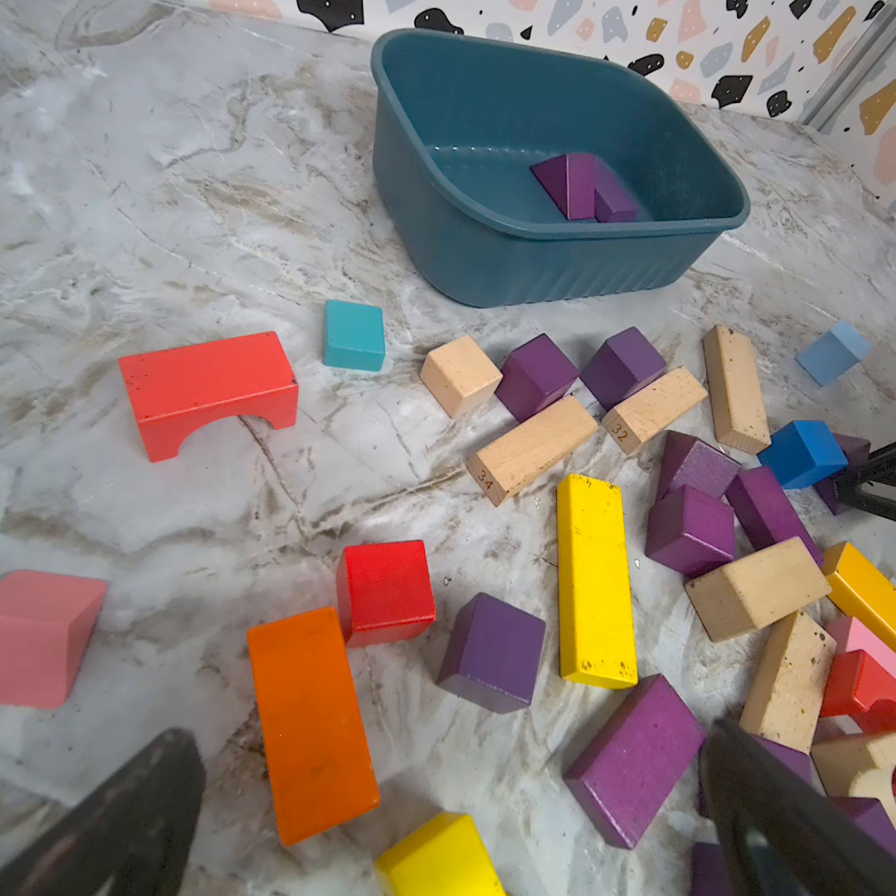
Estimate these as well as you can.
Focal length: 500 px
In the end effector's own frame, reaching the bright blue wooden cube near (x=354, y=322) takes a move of 5cm left, 3cm up and 18cm forward.
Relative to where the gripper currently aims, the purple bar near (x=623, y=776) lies 6cm right and 10cm down.
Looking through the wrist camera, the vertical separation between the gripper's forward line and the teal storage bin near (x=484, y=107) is 13cm up.
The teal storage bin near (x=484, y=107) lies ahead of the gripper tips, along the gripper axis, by 35cm.
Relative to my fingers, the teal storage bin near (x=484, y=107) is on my right.
